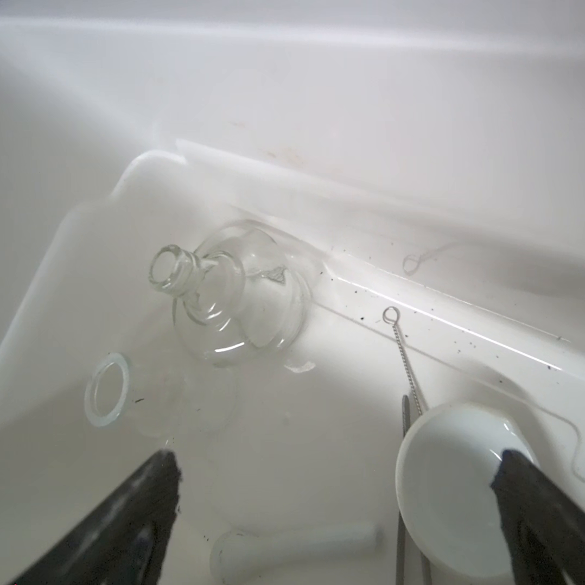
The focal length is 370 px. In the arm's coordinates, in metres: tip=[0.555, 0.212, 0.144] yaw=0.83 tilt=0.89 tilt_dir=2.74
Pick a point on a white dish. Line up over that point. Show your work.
White dish: at (457, 441)
Going straight down, the gripper lands at: (405, 450)
Error right in the image: about 0.022 m
Error up in the image: about 0.003 m
Image right, in the arm's axes = (cos(yaw), sin(yaw)) = (cos(0.83), sin(0.83)) = (0.675, 0.738)
Image up, in the arm's axes = (-sin(yaw), cos(yaw)) = (-0.738, 0.675)
Move = error right * image right + error up * image up = 0.022 * (0.675, 0.738) + 0.003 * (-0.738, 0.675) = (0.013, 0.018) m
Target = tip + move = (0.555, 0.212) + (0.013, 0.018) = (0.568, 0.230) m
Distance to move = sqrt(0.013^2 + 0.018^2) = 0.022 m
Lined up to begin with (within 0.02 m)? 0.022 >= 0.02, so no
